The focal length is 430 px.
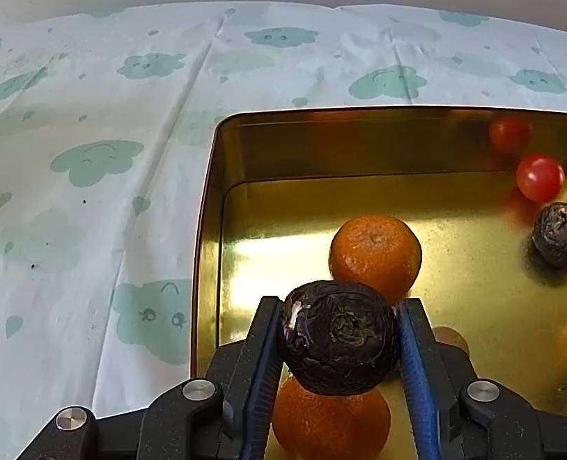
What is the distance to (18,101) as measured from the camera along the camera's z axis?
326mm

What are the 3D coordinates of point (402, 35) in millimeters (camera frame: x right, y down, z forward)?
(112, -187, 370)

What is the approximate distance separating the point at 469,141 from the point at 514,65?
7.57 inches

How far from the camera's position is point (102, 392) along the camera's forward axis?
169 mm

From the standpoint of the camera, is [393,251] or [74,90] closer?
[393,251]

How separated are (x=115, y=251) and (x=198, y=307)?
0.320 ft

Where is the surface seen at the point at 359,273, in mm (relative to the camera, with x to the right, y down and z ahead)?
(31, 19, 177)

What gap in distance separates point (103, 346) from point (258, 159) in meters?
0.12

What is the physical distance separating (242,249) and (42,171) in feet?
0.53

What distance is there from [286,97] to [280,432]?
0.24m

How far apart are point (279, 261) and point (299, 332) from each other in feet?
0.36

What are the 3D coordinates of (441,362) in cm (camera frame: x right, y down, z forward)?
(3.3, 2.9, 8.4)

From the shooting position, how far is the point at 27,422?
15.7 cm

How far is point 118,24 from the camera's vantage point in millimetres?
408

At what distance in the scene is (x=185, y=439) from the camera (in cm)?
6.7

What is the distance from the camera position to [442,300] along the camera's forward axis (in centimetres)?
19.3

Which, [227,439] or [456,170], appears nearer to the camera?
[227,439]

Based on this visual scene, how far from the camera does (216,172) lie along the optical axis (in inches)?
7.87

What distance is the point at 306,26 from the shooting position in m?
0.38

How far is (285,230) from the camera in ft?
0.74

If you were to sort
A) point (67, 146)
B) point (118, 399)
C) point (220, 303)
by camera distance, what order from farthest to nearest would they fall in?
point (67, 146) → point (220, 303) → point (118, 399)

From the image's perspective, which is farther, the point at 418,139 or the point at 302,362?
the point at 418,139

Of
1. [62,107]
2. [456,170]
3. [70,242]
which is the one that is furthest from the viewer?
[62,107]
